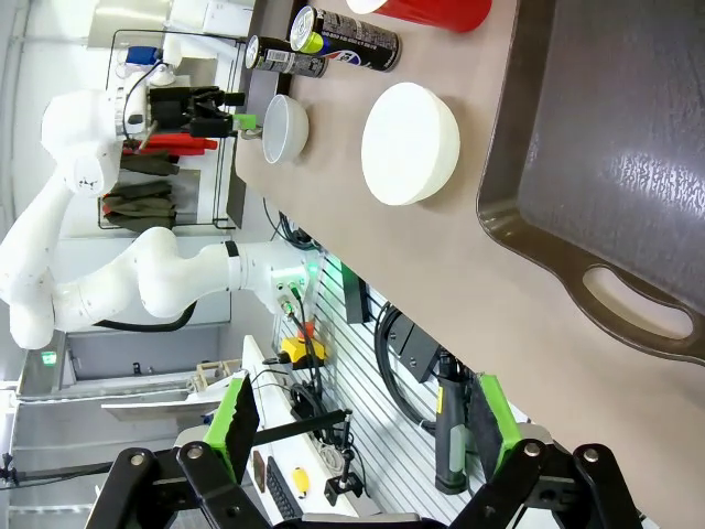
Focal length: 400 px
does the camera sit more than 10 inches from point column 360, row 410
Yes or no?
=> yes
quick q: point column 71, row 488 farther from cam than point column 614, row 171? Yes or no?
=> yes
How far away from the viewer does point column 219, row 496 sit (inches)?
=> Somewhere near 2.9 inches.
